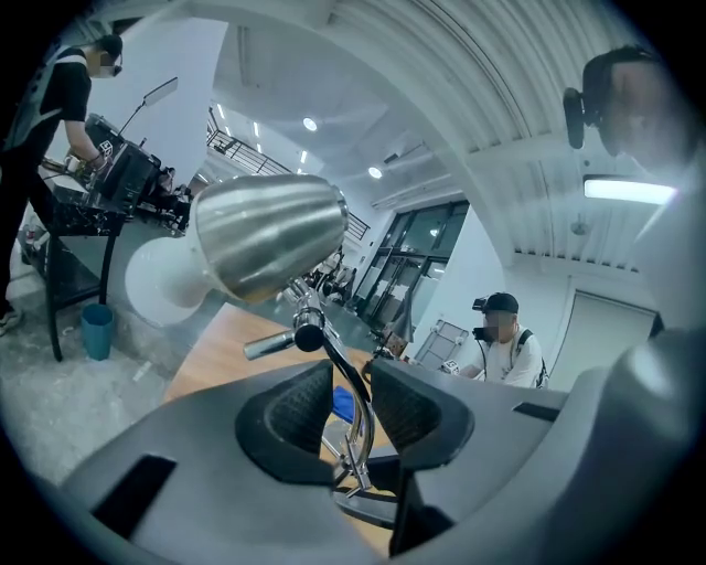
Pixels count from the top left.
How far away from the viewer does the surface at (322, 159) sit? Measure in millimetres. 5617 mm.
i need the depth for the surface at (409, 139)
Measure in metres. 3.479 m.
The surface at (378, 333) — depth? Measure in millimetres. 3769 mm.
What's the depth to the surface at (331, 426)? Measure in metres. 0.354 m.
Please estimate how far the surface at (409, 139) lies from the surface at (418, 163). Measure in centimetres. 80.7 cm.
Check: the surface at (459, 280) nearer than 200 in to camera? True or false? True.
